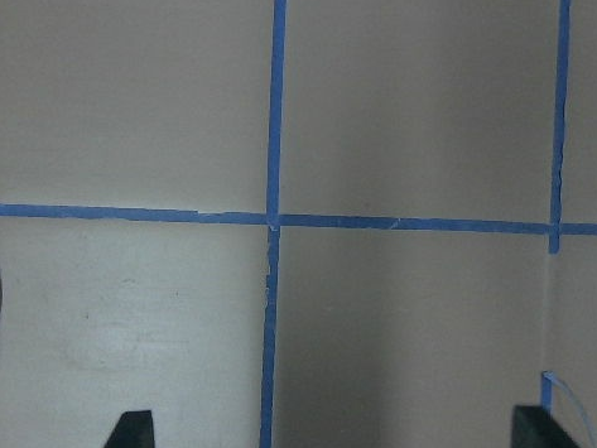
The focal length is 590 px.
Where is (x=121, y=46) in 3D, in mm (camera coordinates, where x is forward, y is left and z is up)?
(479, 147, 148)

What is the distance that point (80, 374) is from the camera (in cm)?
48.6

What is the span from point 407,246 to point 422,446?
0.17 m

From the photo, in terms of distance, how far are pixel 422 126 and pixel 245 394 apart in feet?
0.89

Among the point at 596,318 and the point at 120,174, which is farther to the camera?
the point at 596,318

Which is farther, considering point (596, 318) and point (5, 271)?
point (596, 318)

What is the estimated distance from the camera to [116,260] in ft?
1.59

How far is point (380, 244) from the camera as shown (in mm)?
500

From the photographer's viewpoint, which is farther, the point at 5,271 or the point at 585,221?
the point at 585,221

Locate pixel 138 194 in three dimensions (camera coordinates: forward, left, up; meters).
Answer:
(0.485, 0.134, 0.024)

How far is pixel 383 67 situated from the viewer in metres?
0.49

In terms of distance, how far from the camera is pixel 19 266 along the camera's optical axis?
48.0 cm

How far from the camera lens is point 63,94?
47.7 cm

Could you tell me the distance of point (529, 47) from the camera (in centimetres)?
50.3

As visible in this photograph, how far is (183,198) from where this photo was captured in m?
0.49

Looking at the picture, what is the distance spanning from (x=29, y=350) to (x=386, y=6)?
16.33 inches

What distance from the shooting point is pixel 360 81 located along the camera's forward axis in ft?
1.62

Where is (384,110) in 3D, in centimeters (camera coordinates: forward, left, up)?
(49.6, -7.3, 9.6)

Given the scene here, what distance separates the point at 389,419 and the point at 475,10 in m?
0.36

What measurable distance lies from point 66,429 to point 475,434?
0.35 m

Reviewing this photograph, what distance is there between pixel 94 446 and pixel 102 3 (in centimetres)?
36.9
